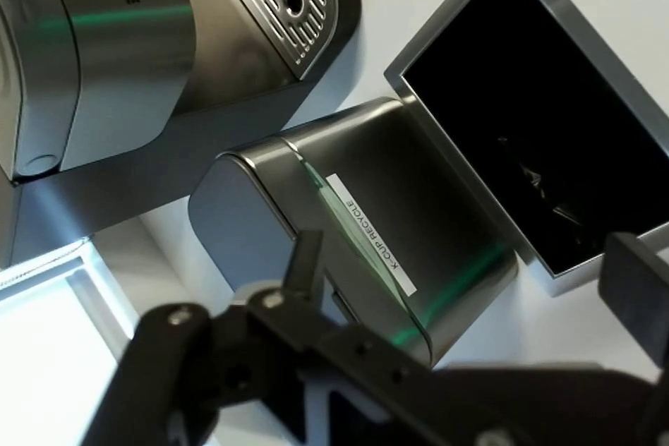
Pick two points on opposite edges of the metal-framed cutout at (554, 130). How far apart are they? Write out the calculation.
Actual span: about 18.0 cm
Endpoints: (477, 195), (627, 70)
Apparent span = sqrt((627 - 477)^2 + (195 - 70)^2) = 195 px
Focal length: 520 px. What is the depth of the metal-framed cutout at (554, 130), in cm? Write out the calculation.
Depth = focal length * actual span / apparent span = 520 * 18.0 / 195 = 48.0 cm
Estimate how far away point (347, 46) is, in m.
0.570
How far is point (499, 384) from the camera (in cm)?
9.3
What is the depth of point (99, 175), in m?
0.476
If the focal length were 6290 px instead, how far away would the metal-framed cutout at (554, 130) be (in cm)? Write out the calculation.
Depth = focal length * actual span / apparent span = 6290 * 18.0 / 195 = 580.6 cm
